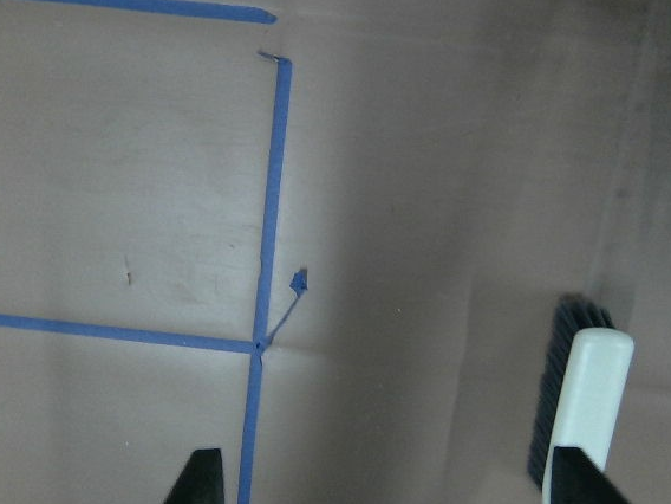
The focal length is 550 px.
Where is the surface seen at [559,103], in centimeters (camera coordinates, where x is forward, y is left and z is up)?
(37.3, -15.3, 10.1)

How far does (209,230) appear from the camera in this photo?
40.4 centimetres

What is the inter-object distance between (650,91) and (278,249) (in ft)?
0.915

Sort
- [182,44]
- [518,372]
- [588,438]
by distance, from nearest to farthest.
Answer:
[588,438] → [182,44] → [518,372]

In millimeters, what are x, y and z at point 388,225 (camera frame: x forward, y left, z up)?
(395, -38, 19)

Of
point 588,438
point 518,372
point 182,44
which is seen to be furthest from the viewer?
point 518,372

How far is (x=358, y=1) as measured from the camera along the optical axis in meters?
0.369

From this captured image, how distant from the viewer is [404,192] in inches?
15.35

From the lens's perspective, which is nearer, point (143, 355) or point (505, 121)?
point (505, 121)

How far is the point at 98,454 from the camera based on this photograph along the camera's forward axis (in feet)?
1.455

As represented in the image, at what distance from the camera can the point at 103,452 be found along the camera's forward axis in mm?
443

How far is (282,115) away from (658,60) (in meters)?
0.256

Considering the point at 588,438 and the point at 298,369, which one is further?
the point at 298,369

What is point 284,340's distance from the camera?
41.6cm

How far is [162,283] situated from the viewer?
16.28 inches

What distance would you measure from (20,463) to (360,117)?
0.388 meters

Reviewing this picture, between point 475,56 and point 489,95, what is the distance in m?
0.028

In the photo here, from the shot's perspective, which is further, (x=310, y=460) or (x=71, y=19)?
(x=310, y=460)

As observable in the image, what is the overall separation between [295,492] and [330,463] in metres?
0.039

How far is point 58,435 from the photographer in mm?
442

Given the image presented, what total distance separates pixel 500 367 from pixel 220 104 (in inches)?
11.02

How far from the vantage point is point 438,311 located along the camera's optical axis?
1.326 feet

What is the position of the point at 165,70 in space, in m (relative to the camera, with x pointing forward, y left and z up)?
(0.385, 0.117, 0.126)
